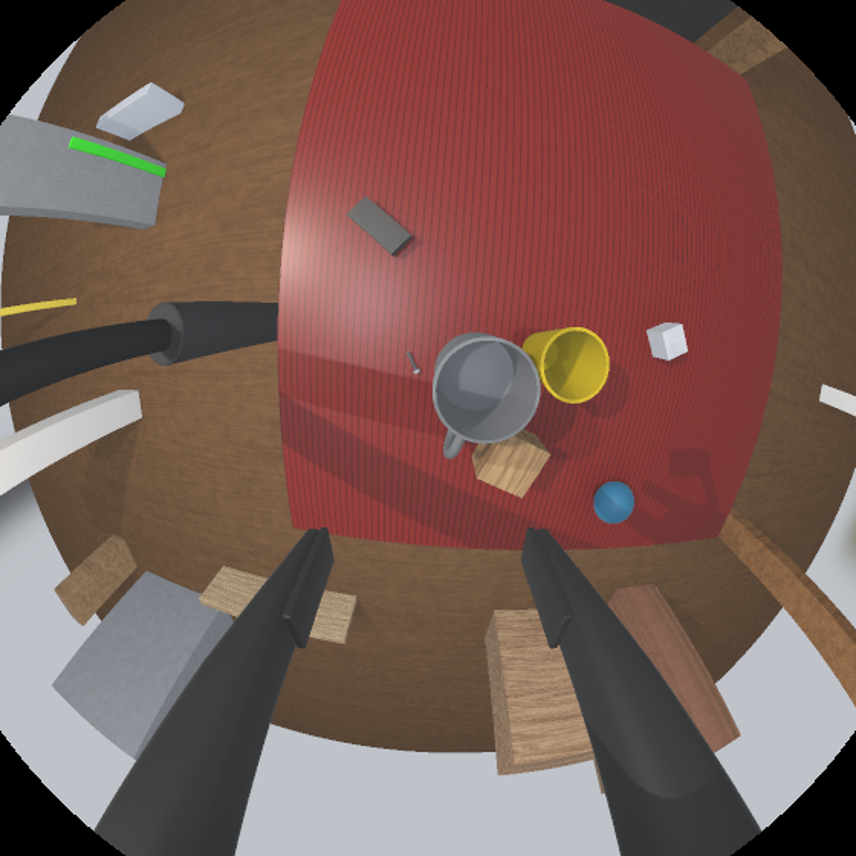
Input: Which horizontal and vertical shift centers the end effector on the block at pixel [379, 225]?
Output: 0.050 meters to the left, 0.169 meters up
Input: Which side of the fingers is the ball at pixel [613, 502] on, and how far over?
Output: 0.230 meters to the right
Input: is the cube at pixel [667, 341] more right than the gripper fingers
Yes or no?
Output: yes
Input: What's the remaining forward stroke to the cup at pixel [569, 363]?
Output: 0.241 meters
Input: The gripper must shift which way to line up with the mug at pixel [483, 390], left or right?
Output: right
